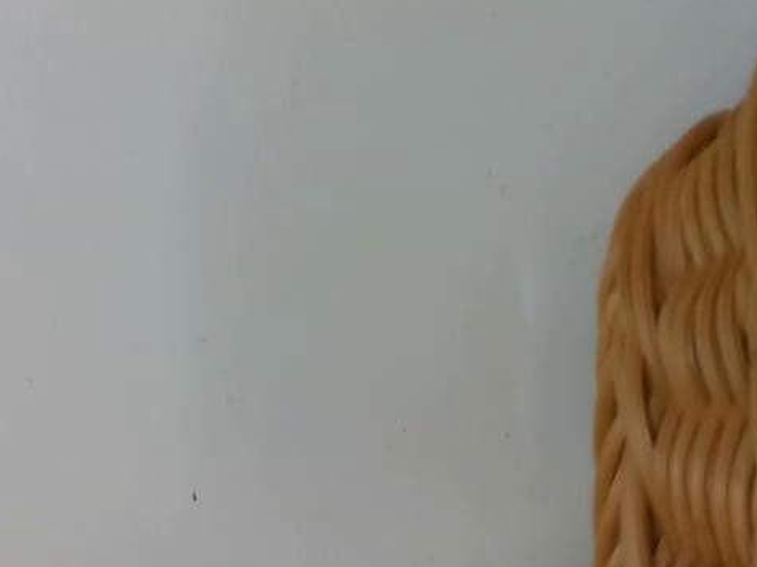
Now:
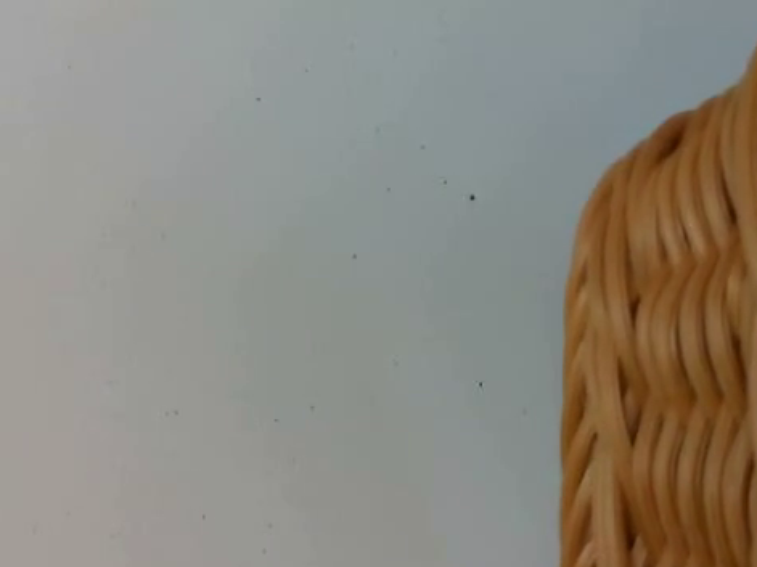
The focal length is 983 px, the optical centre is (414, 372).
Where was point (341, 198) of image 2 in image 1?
out of view
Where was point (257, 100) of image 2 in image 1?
out of view
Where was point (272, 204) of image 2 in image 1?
out of view
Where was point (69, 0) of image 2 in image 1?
out of view
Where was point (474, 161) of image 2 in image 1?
out of view
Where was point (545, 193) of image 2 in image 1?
out of view
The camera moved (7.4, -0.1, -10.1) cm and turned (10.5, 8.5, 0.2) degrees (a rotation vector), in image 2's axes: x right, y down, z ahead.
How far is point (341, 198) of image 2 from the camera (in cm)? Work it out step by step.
Match in image 1: out of view, so can't triangulate
Estimated depth ≈ 33.5 cm
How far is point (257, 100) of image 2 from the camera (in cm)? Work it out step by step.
Match in image 1: out of view, so can't triangulate
Estimated depth ≈ 32.6 cm
